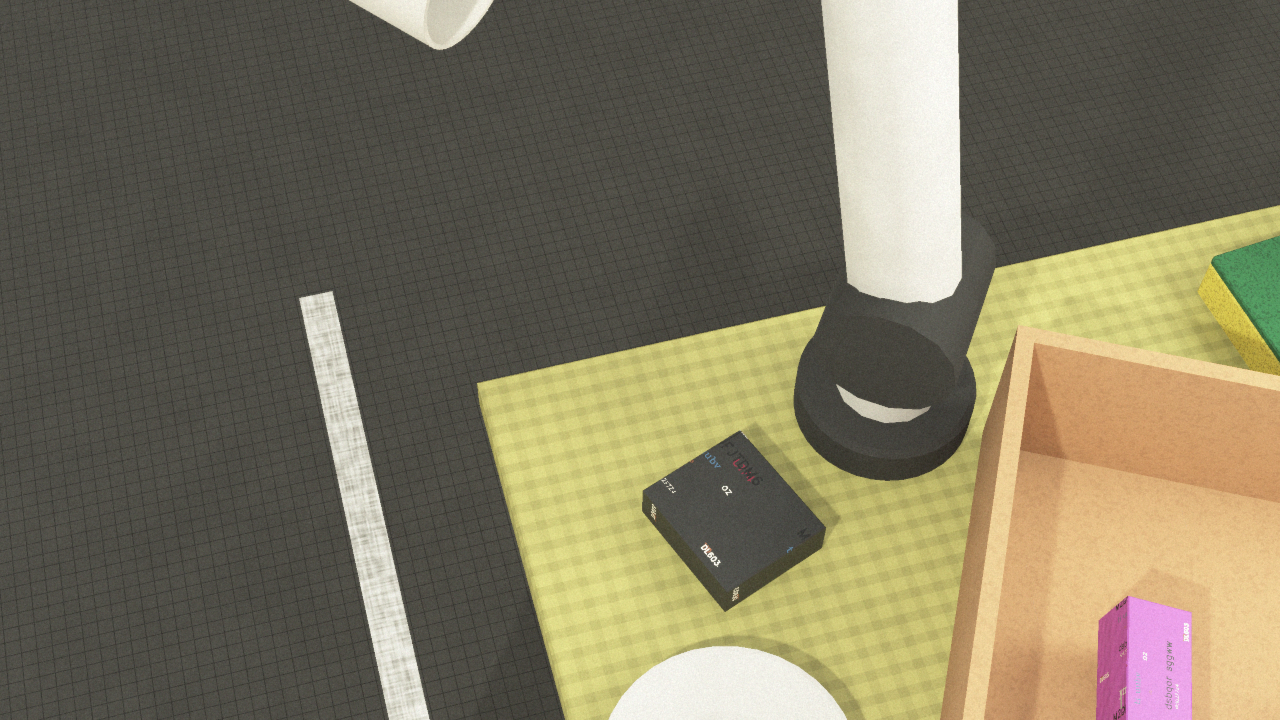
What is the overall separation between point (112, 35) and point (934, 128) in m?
1.786

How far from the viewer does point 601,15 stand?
97.44 inches

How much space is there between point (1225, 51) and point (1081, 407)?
153.2 centimetres

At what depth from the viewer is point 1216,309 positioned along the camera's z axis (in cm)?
120.5

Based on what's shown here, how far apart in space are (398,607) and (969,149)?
1559mm

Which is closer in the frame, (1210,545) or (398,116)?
(1210,545)

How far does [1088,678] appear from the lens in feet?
3.475

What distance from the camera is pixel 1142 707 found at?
98.3 cm

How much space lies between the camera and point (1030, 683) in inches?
41.60

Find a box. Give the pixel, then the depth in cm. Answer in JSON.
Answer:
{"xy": [733, 520], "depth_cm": 108.7}

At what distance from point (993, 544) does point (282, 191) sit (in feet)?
4.927

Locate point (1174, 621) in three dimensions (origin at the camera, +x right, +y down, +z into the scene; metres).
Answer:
(0.305, 0.149, 1.016)

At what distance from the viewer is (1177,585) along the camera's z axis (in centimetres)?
109.5

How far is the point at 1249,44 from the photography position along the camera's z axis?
2.464 metres

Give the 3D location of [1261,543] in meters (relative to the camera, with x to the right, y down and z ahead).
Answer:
(0.388, 0.115, 1.112)

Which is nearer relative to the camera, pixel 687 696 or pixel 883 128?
pixel 883 128

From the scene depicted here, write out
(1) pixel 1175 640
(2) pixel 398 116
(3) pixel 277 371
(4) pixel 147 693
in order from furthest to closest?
(2) pixel 398 116, (3) pixel 277 371, (4) pixel 147 693, (1) pixel 1175 640

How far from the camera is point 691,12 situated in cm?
248.1
